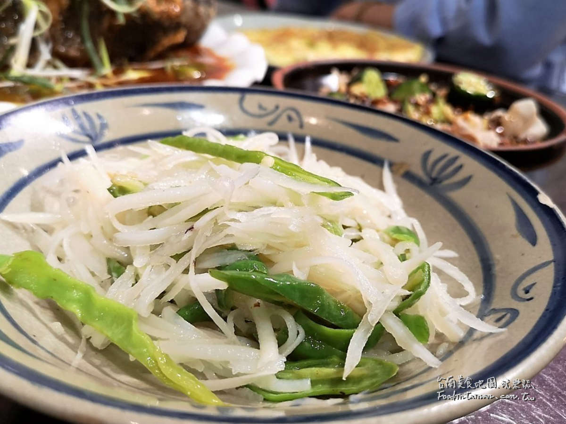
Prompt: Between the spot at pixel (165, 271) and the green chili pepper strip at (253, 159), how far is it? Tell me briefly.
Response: About 48 mm.

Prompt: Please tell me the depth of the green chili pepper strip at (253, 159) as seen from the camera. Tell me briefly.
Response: Close to 245 mm.

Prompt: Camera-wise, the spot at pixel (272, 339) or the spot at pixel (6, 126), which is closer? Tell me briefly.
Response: The spot at pixel (272, 339) is closer to the camera.

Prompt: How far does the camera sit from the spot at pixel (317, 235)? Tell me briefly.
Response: I'd say 231 mm.

